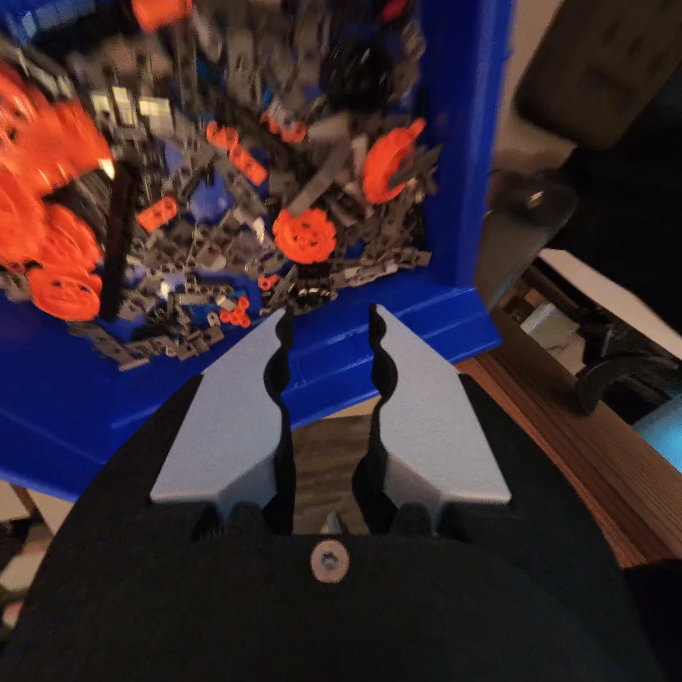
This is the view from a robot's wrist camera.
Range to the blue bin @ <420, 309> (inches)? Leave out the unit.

9.4

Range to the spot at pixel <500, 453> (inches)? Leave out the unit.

2.8

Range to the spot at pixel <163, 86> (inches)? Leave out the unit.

5.6

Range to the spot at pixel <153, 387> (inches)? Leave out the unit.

9.0

